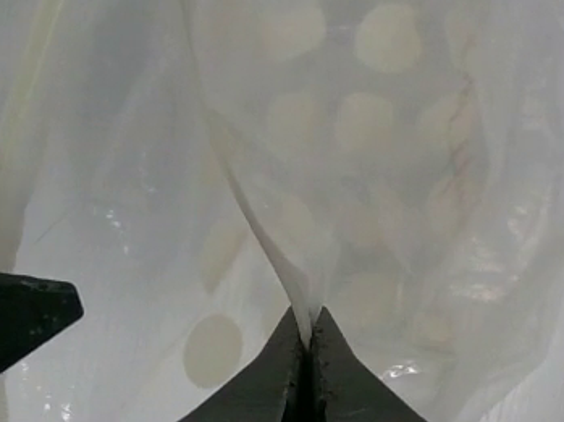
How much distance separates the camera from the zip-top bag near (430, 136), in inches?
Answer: roughly 12.8 inches
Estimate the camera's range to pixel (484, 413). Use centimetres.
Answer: roughly 31.5 centimetres
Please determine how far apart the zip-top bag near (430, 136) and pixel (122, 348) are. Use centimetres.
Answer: roughly 19.4 centimetres
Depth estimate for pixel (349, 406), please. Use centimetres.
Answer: roughly 9.5 centimetres
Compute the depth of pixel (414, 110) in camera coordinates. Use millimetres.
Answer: roughly 327 millimetres
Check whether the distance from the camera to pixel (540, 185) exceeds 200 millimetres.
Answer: yes
